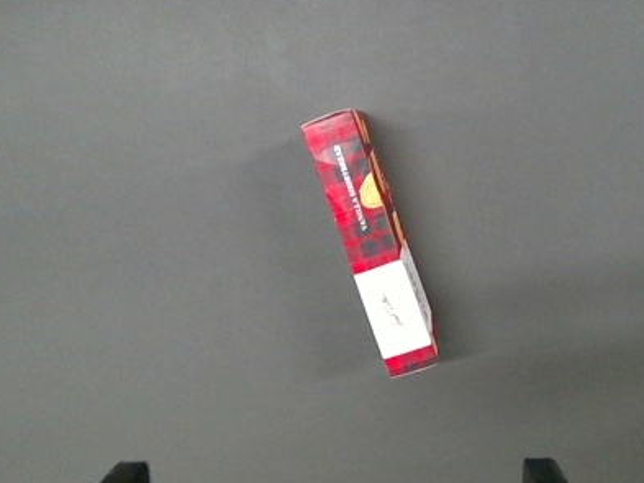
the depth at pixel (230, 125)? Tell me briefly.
In camera coordinates, pixel (230, 125) has a depth of 59.9 centimeters.
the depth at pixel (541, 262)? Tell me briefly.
In camera coordinates, pixel (541, 262) has a depth of 57.8 centimeters.
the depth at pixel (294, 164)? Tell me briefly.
In camera coordinates, pixel (294, 164) has a depth of 59.7 centimeters.
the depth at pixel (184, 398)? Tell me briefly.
In camera coordinates, pixel (184, 398) has a depth of 65.3 centimeters.
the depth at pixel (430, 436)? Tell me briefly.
In camera coordinates, pixel (430, 436) has a depth of 62.3 centimeters.
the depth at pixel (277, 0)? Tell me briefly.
In camera coordinates, pixel (277, 0) has a depth of 57.4 centimeters.
